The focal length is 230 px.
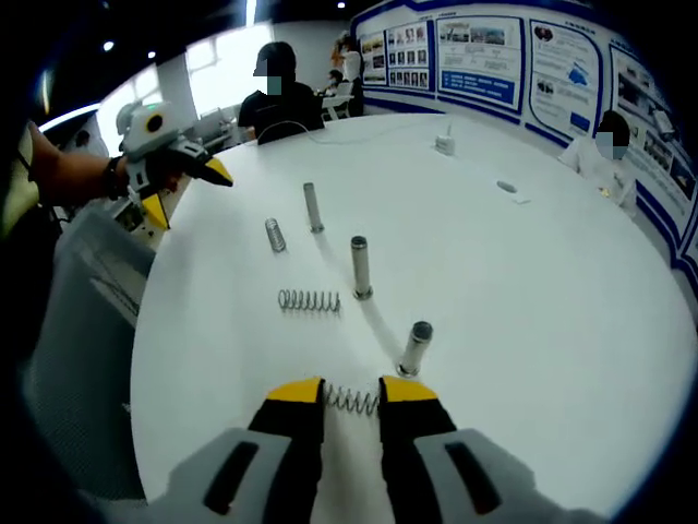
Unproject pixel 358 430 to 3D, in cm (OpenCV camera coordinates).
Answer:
(0.4, 10.3, 12.1)

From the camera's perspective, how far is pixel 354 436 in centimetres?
11.9

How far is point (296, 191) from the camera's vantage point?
1.115 feet

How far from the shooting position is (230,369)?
0.153 metres

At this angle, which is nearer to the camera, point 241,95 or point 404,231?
point 404,231

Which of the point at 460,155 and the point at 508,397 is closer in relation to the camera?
the point at 508,397

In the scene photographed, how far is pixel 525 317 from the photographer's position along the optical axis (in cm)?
16.2

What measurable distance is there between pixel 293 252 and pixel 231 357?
126mm

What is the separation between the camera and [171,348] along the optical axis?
16.4 cm

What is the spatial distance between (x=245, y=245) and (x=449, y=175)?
344 millimetres

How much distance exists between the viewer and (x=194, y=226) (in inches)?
12.16

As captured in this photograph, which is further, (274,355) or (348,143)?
(348,143)

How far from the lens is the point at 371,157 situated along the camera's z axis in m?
0.420

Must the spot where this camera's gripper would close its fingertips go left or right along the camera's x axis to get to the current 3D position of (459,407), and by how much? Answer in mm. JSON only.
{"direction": "right", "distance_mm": 69}

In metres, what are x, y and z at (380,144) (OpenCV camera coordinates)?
(0.064, -0.294, 0.481)

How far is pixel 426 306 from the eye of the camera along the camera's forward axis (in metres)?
0.183

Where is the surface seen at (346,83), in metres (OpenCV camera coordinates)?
(-0.070, -2.006, 1.874)

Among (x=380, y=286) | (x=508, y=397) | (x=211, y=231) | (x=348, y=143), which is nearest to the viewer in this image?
(x=508, y=397)

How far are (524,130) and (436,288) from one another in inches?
89.70

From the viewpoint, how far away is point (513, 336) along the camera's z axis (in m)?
0.152

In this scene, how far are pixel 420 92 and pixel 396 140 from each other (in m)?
2.875

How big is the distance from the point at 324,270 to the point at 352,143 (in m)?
0.417

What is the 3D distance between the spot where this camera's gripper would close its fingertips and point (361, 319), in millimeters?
59

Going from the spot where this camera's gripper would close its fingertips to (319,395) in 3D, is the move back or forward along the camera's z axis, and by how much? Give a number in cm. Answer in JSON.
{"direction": "back", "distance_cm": 3.5}

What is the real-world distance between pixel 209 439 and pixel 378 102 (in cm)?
448.5

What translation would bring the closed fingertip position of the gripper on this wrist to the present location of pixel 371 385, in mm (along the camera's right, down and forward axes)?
(9, 18, 17)

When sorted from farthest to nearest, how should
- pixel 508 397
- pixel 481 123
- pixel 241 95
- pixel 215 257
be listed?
pixel 241 95
pixel 481 123
pixel 215 257
pixel 508 397
